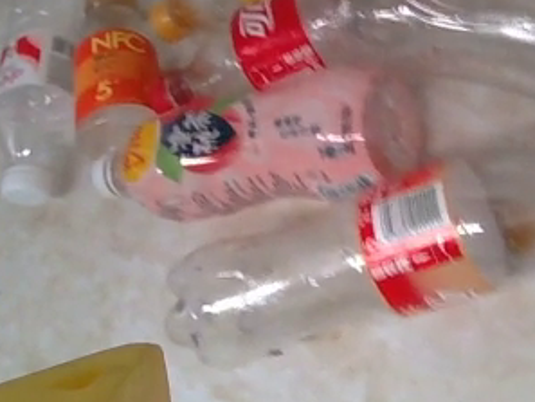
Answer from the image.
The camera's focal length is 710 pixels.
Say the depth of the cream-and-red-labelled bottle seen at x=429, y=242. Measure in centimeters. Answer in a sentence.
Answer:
The cream-and-red-labelled bottle seen at x=429, y=242 sits 28.9cm from the camera.
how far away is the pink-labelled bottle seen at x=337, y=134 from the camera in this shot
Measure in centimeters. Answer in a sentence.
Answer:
Measured from the camera, the pink-labelled bottle seen at x=337, y=134 is 33.1cm away.
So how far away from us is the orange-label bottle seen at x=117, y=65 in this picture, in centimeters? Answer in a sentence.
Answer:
The estimated depth of the orange-label bottle seen at x=117, y=65 from the camera is 46.4cm.
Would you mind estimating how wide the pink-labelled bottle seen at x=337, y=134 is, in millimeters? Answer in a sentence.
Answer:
The width of the pink-labelled bottle seen at x=337, y=134 is 54mm.
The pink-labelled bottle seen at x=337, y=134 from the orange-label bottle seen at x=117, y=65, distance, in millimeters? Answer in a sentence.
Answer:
A straight line from the pink-labelled bottle seen at x=337, y=134 to the orange-label bottle seen at x=117, y=65 would be 202mm long.
